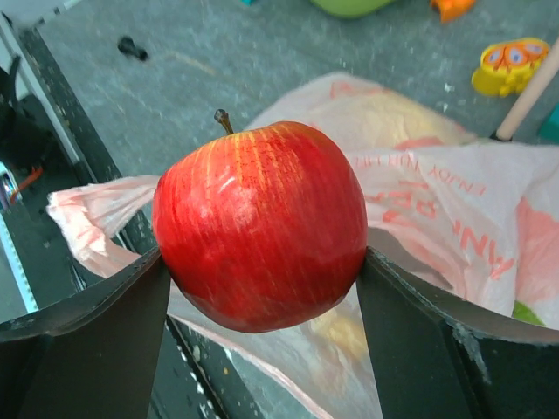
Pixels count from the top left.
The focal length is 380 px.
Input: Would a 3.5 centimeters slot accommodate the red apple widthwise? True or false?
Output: false
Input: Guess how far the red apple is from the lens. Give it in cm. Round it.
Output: approximately 11 centimeters
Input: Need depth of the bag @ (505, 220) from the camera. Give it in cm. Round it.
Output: approximately 21 centimeters
